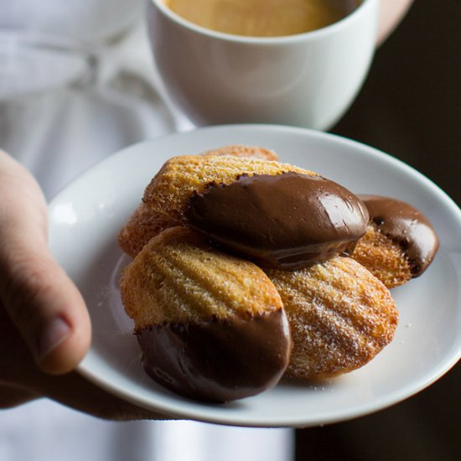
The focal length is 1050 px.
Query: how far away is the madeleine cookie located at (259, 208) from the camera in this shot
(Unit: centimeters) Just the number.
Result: 32.9
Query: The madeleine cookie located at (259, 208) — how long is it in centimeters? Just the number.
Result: 7.0
